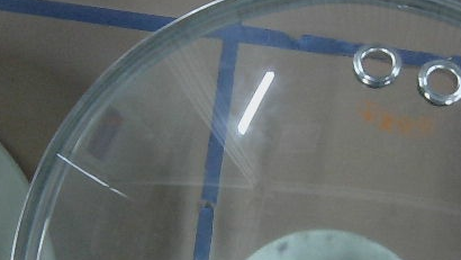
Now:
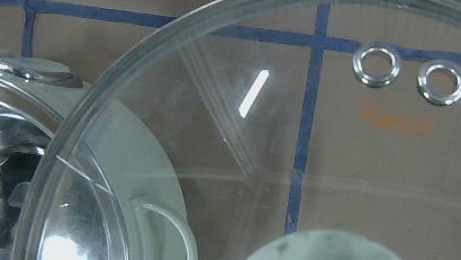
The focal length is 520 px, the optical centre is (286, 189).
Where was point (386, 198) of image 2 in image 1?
hidden
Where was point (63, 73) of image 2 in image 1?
out of view
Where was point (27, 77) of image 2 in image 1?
out of view
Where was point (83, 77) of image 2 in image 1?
out of view
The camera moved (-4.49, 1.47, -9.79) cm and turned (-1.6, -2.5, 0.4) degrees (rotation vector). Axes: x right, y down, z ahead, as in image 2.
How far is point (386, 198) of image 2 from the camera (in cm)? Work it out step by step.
Match in image 1: hidden, so can't triangulate
Depth ≈ 42.2 cm
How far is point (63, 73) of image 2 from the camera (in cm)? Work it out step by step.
Match in image 1: out of view, so can't triangulate
Depth ≈ 35.5 cm
